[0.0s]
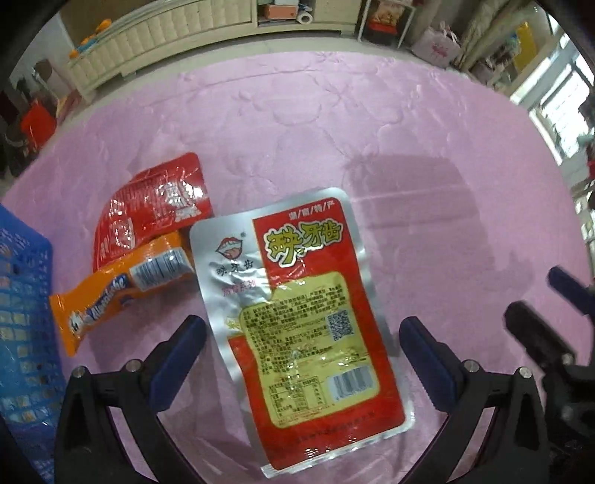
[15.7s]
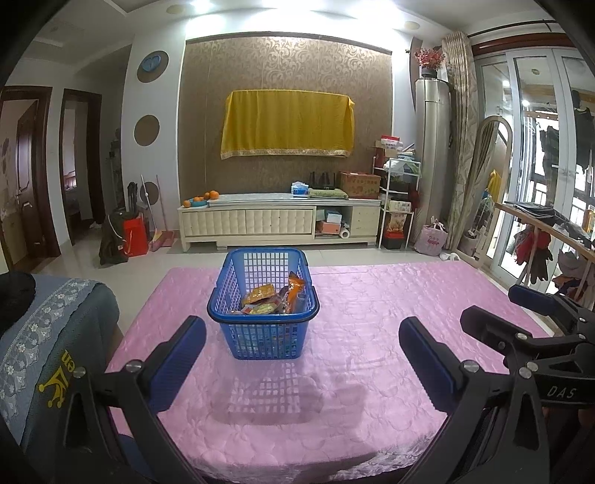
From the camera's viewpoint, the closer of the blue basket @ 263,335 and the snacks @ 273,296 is the blue basket.
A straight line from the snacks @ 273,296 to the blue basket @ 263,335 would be 17cm long.
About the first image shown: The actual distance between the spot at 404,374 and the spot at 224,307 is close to 10cm.
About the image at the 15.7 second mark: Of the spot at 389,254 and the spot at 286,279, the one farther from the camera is the spot at 389,254.
